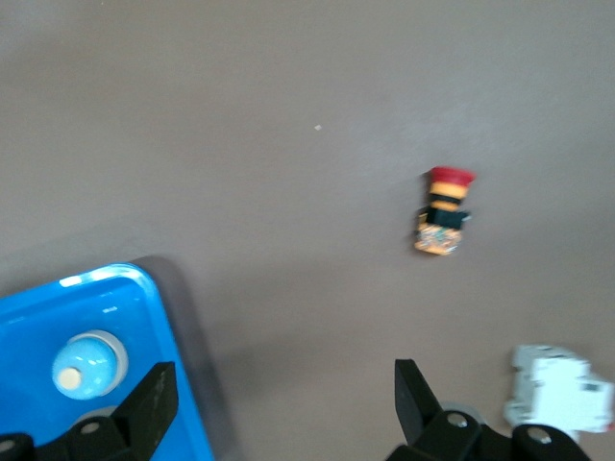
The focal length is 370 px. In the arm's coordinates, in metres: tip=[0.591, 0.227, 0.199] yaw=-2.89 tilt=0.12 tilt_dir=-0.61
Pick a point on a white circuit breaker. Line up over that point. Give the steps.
White circuit breaker: at (560, 394)
Spot straight below the gripper: (313, 287)
Offset right in the picture: about 0.217 m
Offset up in the picture: about -0.090 m
Picture right, in the arm's axes = (cos(yaw), sin(yaw)) = (cos(-2.89), sin(-2.89)) = (-0.969, -0.249)
Picture up, in the arm's axes = (-sin(yaw), cos(yaw)) = (0.249, -0.969)
Move = offset right * picture right + offset up * picture up = 0.217 * (-0.969, -0.249) + (-0.090) * (0.249, -0.969) = (-0.233, 0.033) m
Target = tip + move = (0.591, 0.227) + (-0.233, 0.033) = (0.358, 0.260) m
Length of the move = sqrt((-0.233)^2 + 0.033^2) = 0.235 m
Lined up already (within 0.02 m)? 0.235 >= 0.02, so no
